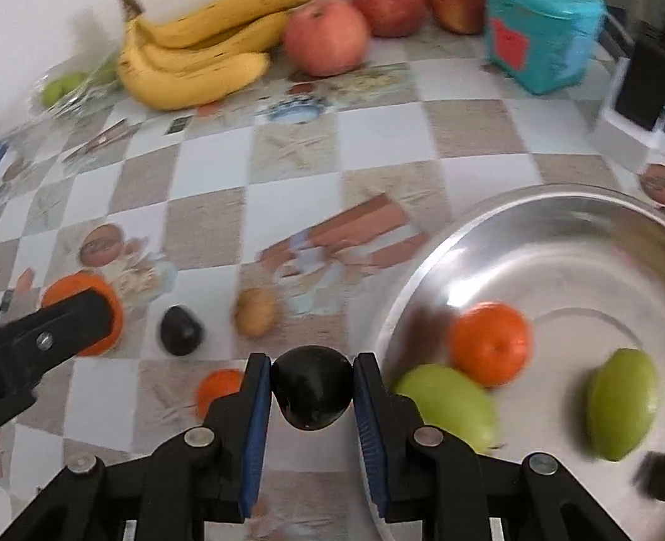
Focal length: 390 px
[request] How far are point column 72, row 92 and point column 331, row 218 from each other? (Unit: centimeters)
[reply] Approx. 34.4 centimeters.
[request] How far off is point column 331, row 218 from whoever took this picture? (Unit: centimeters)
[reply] Approx. 23.7 centimeters.
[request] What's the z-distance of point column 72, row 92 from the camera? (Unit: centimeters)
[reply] Approx. 32.5 centimeters.
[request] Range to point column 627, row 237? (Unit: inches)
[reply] Approx. 6.8 inches.
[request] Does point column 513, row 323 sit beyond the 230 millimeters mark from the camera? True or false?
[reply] False.
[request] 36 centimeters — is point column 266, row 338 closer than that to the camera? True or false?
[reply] True.
